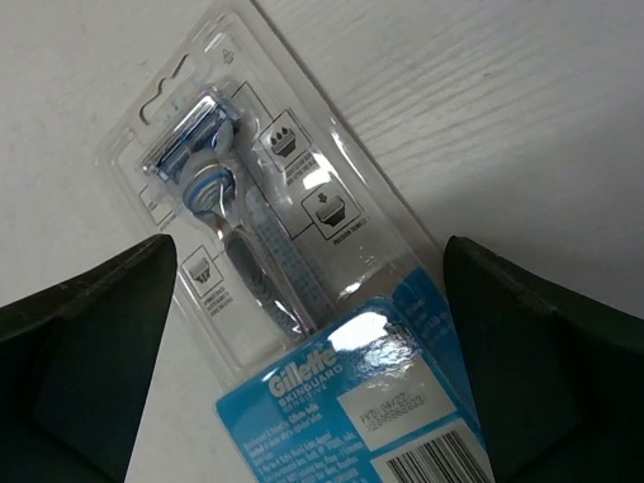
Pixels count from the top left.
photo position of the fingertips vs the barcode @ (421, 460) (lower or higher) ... Higher
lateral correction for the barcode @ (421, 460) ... Right
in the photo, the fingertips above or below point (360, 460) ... Above
